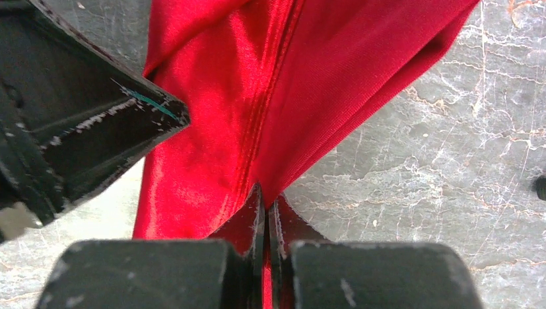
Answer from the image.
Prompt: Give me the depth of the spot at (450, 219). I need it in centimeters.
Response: 22.7 cm

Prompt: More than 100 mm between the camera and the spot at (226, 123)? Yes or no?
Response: yes

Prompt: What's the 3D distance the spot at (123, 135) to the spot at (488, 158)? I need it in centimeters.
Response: 24.4 cm

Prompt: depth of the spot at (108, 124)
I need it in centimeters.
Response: 11.6 cm

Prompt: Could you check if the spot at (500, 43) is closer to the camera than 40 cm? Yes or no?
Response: yes

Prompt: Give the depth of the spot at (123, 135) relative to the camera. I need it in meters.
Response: 0.122 m

